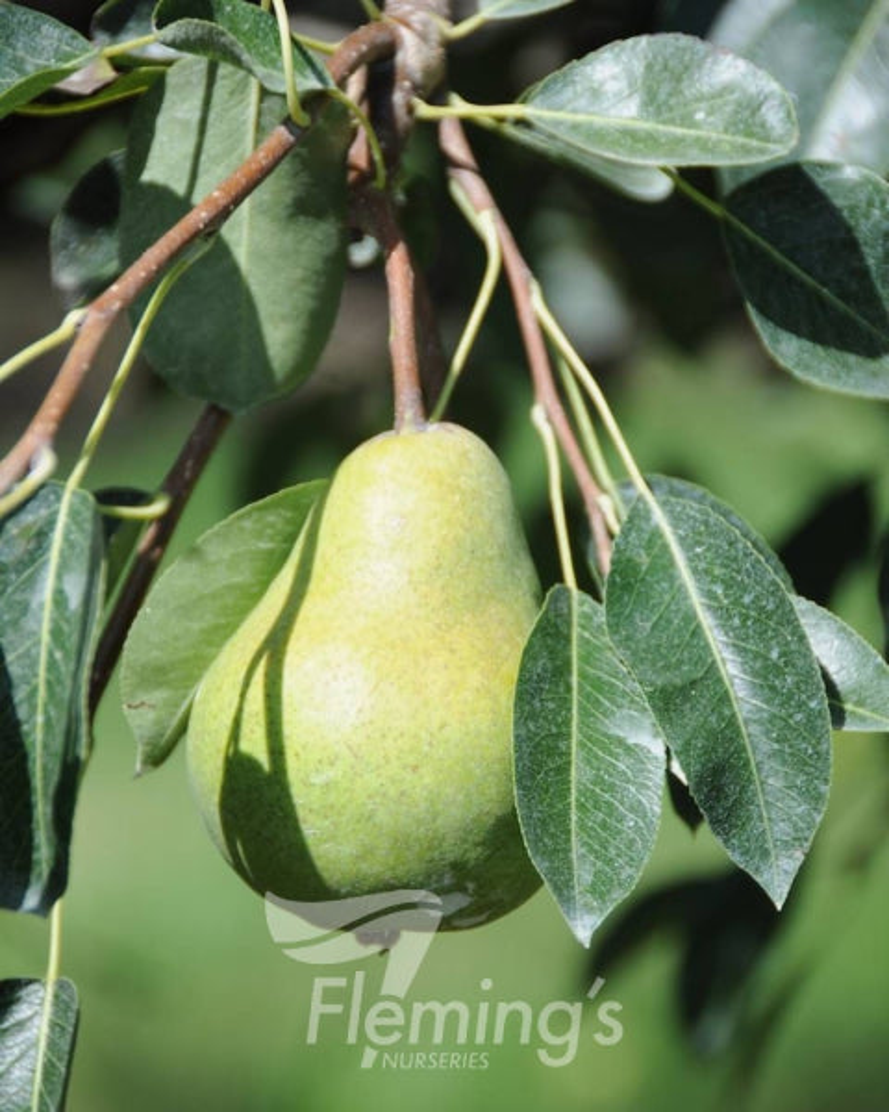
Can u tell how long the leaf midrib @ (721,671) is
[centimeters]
7.8 centimeters
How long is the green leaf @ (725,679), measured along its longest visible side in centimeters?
7.3 centimeters
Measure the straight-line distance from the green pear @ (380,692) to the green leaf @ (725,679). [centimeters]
6.4 centimeters
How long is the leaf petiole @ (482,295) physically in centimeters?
4.5 centimeters
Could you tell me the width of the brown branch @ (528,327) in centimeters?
0.4 centimeters
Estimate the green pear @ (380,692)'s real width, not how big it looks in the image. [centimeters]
5.7 centimeters
